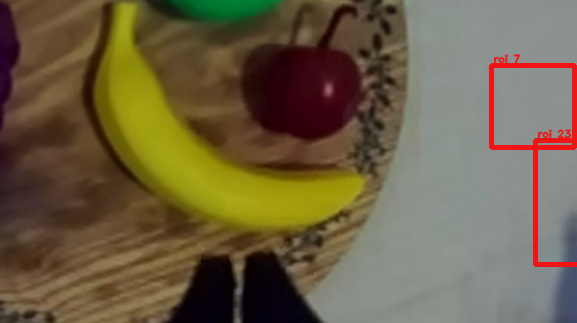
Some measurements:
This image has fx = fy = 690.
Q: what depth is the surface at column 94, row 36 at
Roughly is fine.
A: 33 cm
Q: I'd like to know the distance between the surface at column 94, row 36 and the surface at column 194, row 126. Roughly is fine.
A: 7 cm
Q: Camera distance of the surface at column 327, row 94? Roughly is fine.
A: 35 cm
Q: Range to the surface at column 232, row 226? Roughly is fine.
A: 34 cm
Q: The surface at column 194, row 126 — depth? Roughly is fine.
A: 36 cm
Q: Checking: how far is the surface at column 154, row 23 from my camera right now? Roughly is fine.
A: 35 cm
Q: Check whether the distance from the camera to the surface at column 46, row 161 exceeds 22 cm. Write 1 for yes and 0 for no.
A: 1
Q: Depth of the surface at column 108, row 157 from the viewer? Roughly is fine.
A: 34 cm
